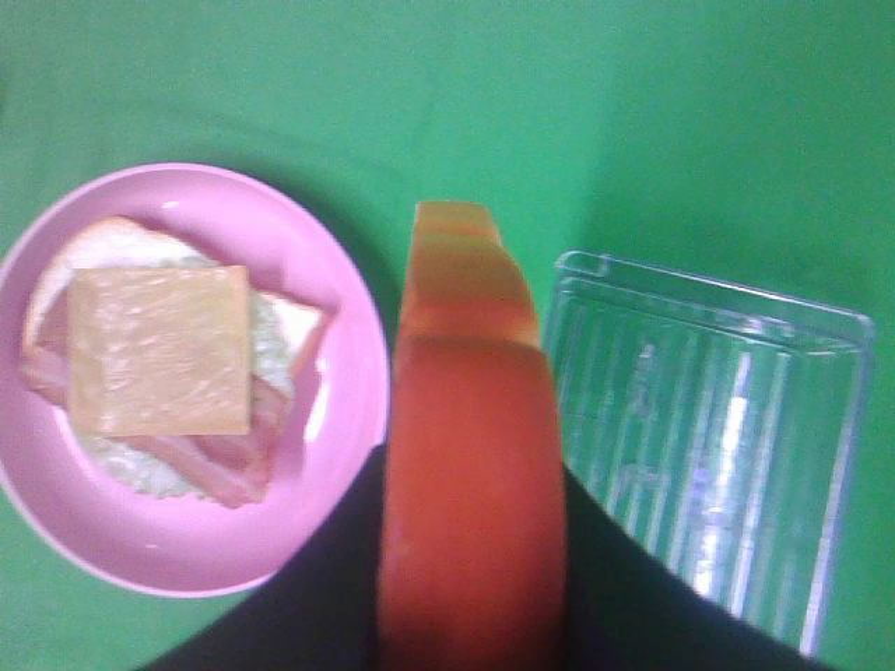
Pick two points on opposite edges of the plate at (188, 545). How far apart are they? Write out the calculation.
True size ≈ 20.9 cm
Opposite edges: (194, 164), (194, 596)
Size in the image = 596 − 164 = 432 px
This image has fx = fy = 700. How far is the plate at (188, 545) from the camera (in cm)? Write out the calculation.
Depth = focal length × true size / size in the image = 700 × 20.9 / 432 = 33.9 cm
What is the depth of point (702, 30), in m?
0.35
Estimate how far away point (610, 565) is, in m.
0.08
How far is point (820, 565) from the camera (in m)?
0.32
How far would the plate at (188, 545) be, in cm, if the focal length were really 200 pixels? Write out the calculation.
Depth = focal length × true size / size in the image = 200 × 20.9 / 432 = 9.7 cm
